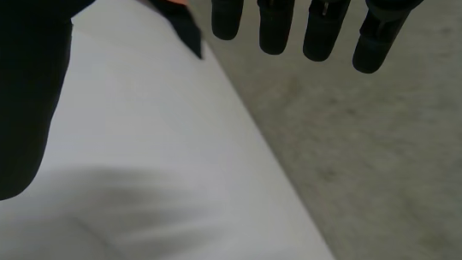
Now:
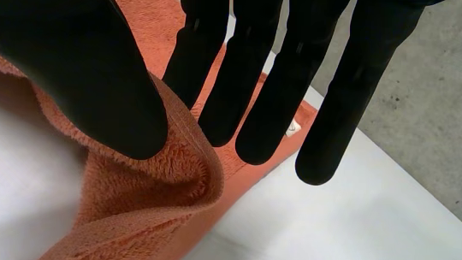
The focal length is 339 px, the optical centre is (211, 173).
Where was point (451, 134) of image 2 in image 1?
[366, 216]
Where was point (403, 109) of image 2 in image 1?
[334, 183]
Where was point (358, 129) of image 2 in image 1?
[293, 189]
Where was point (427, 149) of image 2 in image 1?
[344, 223]
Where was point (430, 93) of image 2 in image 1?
[359, 176]
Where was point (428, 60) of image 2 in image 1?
[363, 147]
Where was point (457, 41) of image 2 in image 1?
[389, 138]
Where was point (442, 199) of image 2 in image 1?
out of view
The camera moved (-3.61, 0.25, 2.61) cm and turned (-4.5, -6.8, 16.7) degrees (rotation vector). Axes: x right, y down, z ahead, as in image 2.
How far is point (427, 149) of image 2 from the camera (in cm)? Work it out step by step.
Match in image 1: (344, 223)
Lens distortion: small
With the camera's turn undone = (344, 223) rotated by (4.5, 6.8, -16.7) degrees = (397, 150)
Disparity in x = 397 − 427 = -30 px
Pixels from centre = 397 − 211 = 186 px
Depth = (focal length × move right − pixels from centre × move ahead) / disparity = (339 × (-3.61) − 186 × 2.61) / (-30) = (-1223.79 − 485.46) / (-30) = -1709.25 / (-30) = 57.0 cm
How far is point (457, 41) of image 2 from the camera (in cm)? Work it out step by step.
Match in image 1: (389, 138)
Lens distortion: small
With the camera's turn undone = (389, 138) rotated by (4.5, 6.8, -16.7) degrees = (423, 47)
Disparity in x = 423 − 457 = -34 px
Pixels from centre = 423 − 211 = 212 px
Depth = (focal length × move right − pixels from centre × move ahead) / disparity = (339 × (-3.61) − 212 × 2.61) / (-34) = (-1223.79 − 553.32) / (-34) = -1777.11 / (-34) = 52.3 cm
